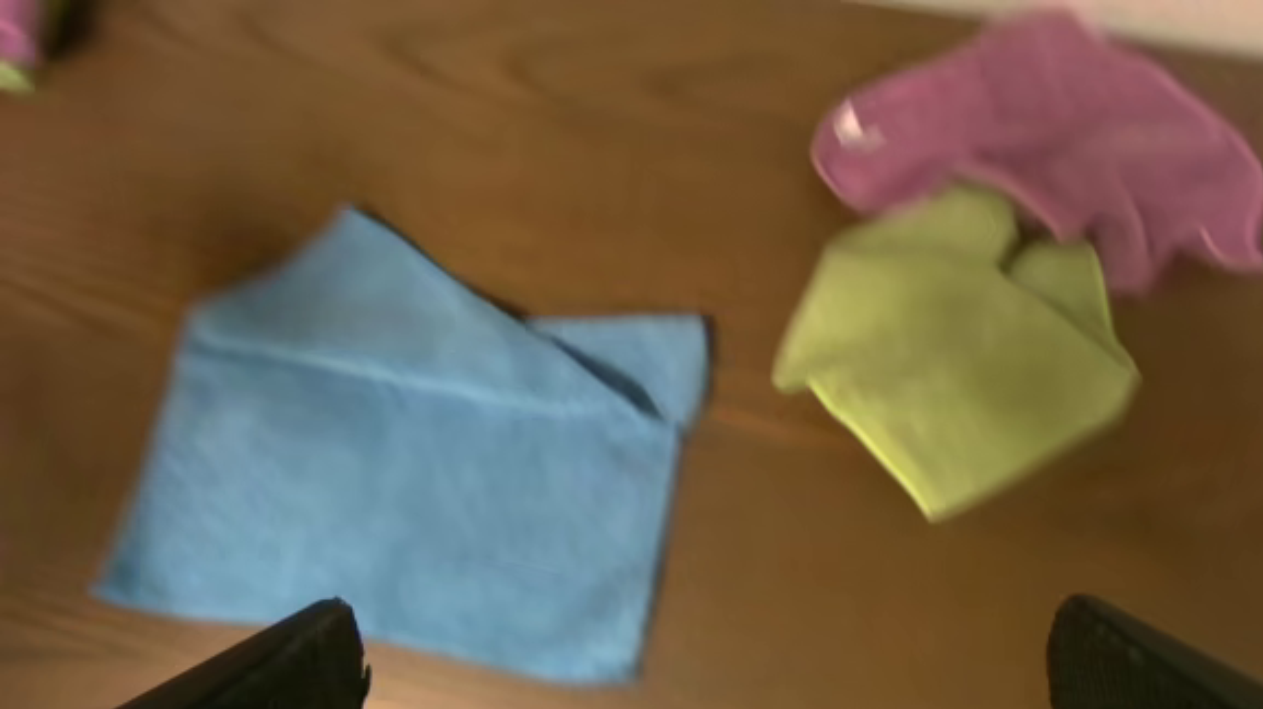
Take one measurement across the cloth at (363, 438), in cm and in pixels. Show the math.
Physical size: about 31.5 cm
Opposite edges: (169, 391), (667, 512)
Apparent size = sqrt((667 - 169)^2 + (512 - 391)^2) = 512 px
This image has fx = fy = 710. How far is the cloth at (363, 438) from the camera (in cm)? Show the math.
Depth = focal length * physical size / apparent size = 710 * 31.5 / 512 = 43.7 cm
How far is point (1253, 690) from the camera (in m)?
0.067
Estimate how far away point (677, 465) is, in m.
0.424
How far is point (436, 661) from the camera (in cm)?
39.2
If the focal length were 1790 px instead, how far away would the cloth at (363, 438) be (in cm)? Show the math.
Depth = focal length * physical size / apparent size = 1790 * 31.5 / 512 = 110.1 cm
